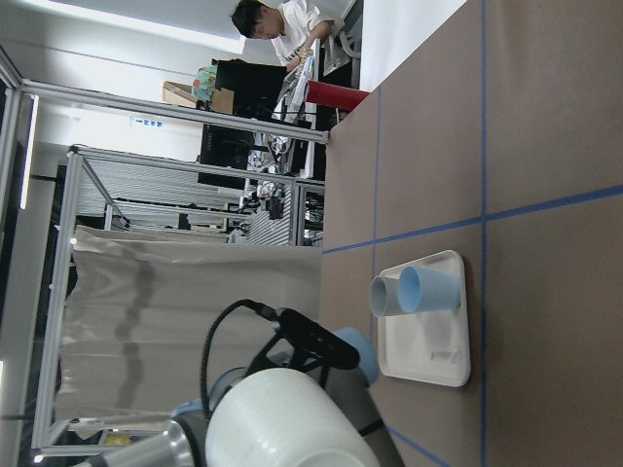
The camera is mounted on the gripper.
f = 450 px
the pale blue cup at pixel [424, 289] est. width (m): 0.067
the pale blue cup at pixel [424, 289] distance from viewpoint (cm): 70.3
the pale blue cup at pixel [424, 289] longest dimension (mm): 100
